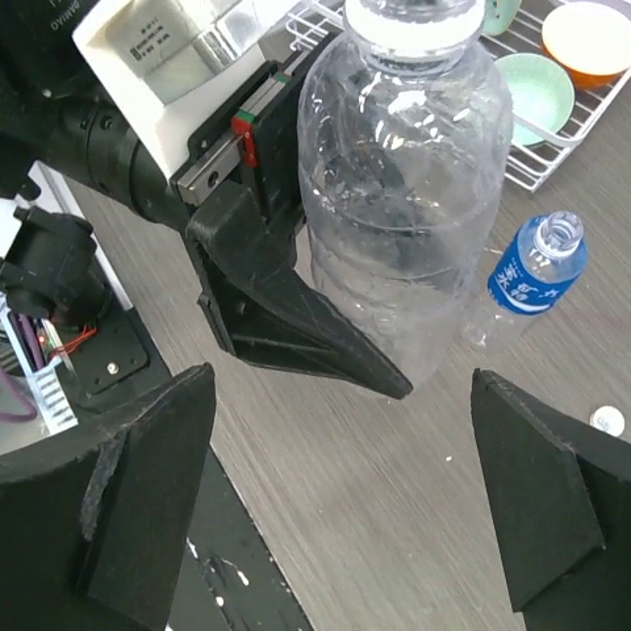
### Toward the labelled bottle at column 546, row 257: must the white cap at column 408, row 38 shift left or right in the frame?
right

### i need to know: does the blue label go farther from the camera or closer to the camera when it's moved to the white cap at column 408, row 38?
closer

### Compared with the white cap at column 408, row 38, is the labelled bottle closer to the camera or farther from it?
farther

### Is the claw currently positioned right of the blue label?
no

